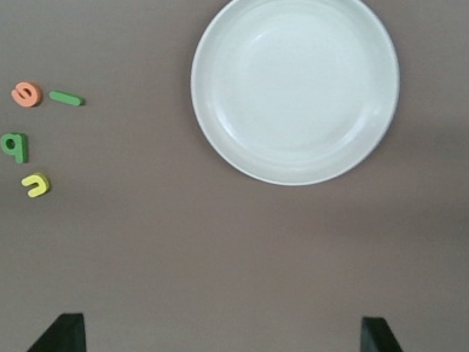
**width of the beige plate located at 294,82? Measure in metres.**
~0.20 metres

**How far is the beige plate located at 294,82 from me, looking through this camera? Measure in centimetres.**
~47 centimetres

